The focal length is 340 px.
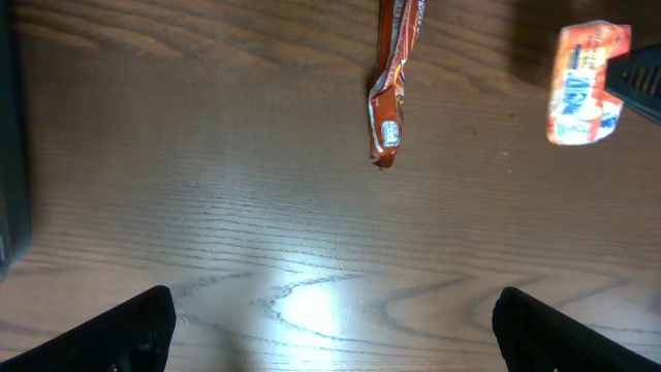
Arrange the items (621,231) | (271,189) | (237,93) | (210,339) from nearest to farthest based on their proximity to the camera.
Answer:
(237,93)
(271,189)
(210,339)
(621,231)

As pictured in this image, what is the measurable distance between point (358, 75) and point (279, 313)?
0.758 feet

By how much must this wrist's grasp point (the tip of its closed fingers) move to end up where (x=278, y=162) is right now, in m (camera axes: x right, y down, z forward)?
(-0.047, -0.054, 0.194)

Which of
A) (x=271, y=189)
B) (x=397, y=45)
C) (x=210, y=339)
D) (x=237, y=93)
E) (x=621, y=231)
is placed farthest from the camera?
(x=621, y=231)

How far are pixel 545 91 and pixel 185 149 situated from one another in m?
0.326

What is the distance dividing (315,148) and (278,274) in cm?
12.3

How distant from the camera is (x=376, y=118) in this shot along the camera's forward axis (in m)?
0.258

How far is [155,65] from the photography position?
0.850ft

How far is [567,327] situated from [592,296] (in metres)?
0.396

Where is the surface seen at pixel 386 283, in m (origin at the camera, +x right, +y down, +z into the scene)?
(0.052, 0.095, 0.331)

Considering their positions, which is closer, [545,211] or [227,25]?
[227,25]

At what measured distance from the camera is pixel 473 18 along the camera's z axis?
28.4 centimetres

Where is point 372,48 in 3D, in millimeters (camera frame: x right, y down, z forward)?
(32, -115, 278)

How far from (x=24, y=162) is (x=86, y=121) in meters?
0.059

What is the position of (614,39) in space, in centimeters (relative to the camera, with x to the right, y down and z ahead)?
(17.6, -9.3, 20.9)

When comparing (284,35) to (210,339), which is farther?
(210,339)

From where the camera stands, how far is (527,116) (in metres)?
0.311

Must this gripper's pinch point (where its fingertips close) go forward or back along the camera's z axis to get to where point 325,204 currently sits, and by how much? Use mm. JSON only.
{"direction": "forward", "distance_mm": 209}

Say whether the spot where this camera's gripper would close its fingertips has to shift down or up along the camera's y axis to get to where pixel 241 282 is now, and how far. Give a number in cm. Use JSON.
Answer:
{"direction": "down", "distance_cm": 5.5}

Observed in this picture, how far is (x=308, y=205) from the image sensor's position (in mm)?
302

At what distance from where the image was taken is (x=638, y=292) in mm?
377

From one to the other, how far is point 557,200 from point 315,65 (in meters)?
0.273

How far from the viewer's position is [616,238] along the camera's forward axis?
1.168ft

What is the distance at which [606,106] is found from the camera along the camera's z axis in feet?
0.724

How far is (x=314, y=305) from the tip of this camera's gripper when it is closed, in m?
0.245

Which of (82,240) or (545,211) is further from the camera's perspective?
(545,211)

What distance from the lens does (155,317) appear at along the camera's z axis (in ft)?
0.283
